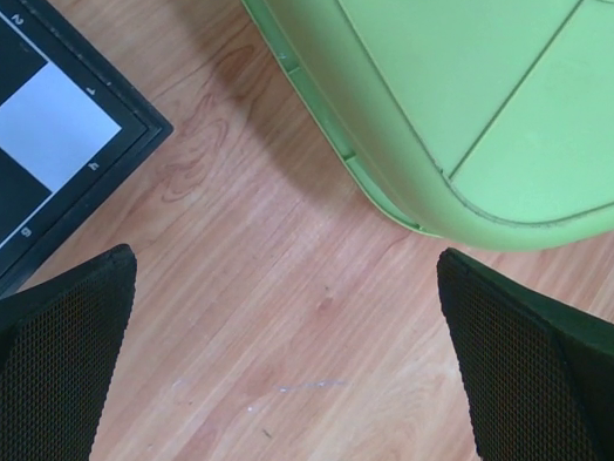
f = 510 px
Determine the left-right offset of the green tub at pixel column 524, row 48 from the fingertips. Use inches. Right 3.0 in
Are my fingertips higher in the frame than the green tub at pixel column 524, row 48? No
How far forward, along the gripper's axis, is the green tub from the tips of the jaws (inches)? ~2.3 in
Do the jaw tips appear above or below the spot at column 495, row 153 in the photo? Below
